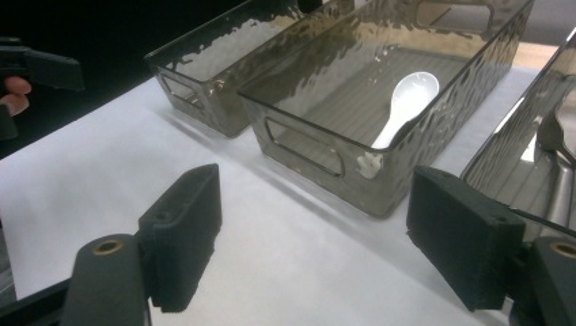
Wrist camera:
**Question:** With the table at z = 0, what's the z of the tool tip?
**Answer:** 119 mm

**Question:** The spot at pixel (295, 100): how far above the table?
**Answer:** 25 mm

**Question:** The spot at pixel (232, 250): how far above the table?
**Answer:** 0 mm

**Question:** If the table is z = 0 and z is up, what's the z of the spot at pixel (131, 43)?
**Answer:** 41 mm

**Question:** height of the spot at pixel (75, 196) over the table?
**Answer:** 0 mm

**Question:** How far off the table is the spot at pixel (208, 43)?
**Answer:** 54 mm

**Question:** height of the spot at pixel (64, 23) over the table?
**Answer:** 108 mm

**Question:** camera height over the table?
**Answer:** 205 mm

